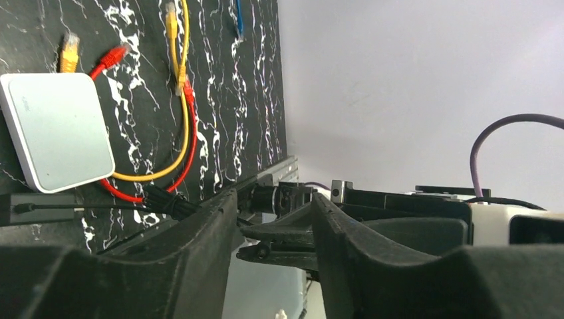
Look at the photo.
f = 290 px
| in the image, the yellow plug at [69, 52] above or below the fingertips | Above. |
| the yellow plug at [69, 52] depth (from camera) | 280 mm. |
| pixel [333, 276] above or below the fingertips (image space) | Below. |
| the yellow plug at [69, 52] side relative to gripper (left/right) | Left. |
